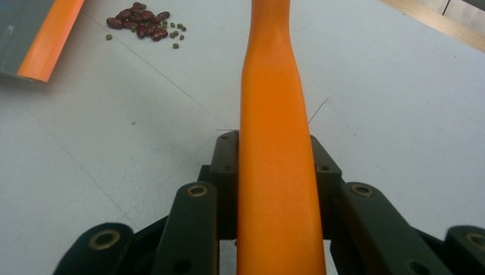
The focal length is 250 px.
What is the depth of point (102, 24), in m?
0.234
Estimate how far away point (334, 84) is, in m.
0.236
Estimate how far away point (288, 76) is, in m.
0.092
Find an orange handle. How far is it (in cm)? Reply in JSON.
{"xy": [280, 243], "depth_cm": 6.4}
